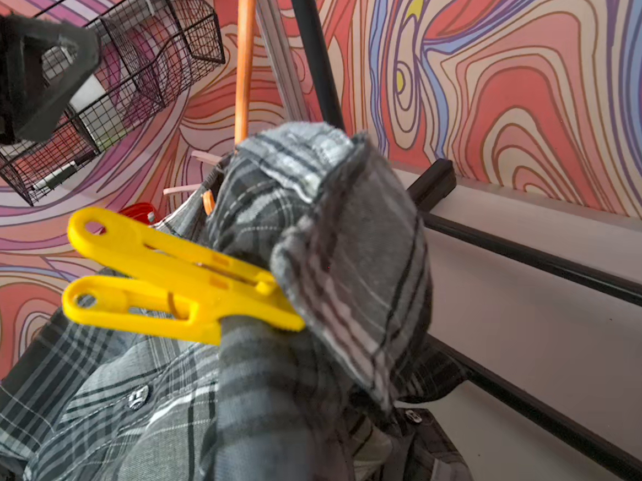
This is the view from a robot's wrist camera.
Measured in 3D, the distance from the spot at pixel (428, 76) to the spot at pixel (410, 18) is 8.4 cm.
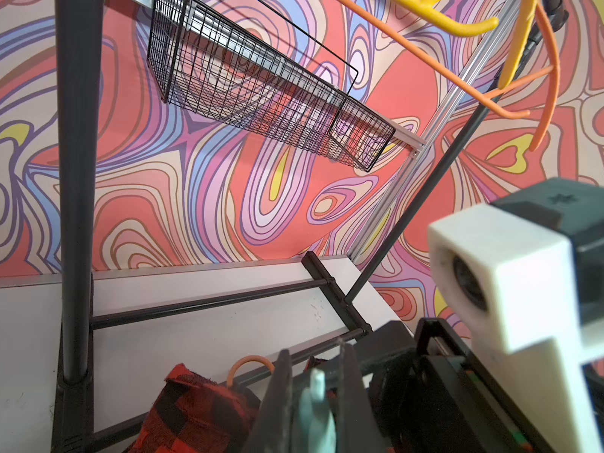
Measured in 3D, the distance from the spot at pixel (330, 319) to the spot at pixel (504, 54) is 82.7 cm.
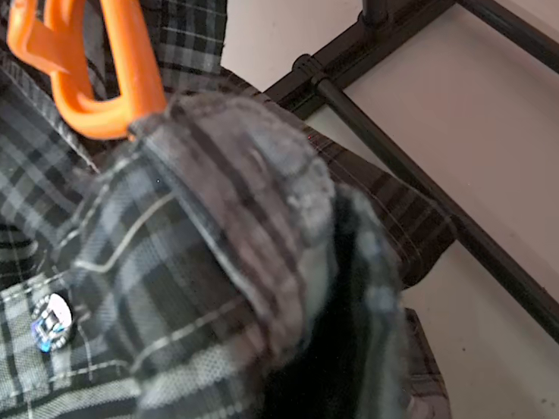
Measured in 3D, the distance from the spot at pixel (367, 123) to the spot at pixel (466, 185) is 9.4 cm.
